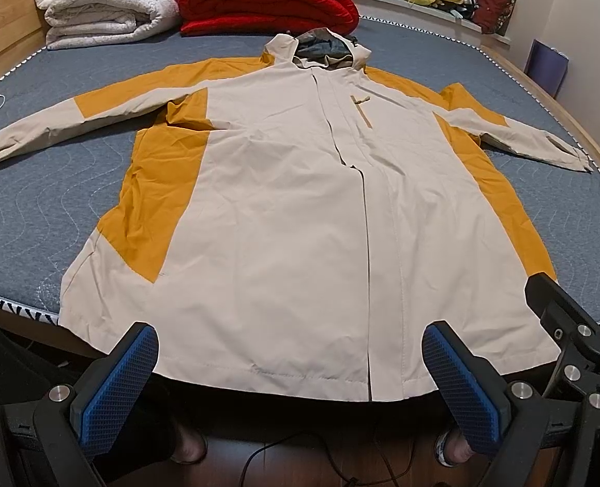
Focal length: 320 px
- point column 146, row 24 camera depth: 74.7 centimetres
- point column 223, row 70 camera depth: 60.5 centimetres
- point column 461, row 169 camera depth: 47.3 centimetres
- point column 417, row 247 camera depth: 33.8 centimetres
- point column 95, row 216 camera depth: 34.8 centimetres
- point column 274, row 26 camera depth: 84.8 centimetres
